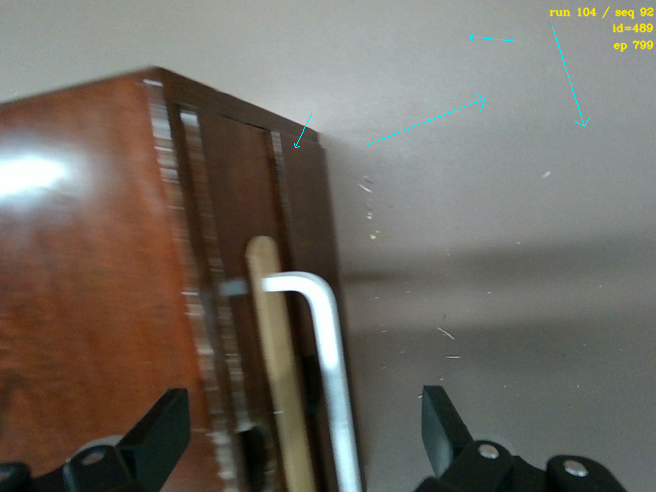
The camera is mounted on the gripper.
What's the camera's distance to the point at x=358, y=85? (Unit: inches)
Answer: 12.8 in
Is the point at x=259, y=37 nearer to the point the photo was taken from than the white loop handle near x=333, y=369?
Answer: No
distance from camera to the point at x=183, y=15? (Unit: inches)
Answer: 13.8 in
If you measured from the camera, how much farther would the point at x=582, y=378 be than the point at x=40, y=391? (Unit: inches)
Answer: 5.7 in
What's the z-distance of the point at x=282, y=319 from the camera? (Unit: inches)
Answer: 8.2 in
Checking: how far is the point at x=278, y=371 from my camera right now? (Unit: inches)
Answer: 7.7 in
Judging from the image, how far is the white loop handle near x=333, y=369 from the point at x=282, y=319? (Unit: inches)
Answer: 1.4 in
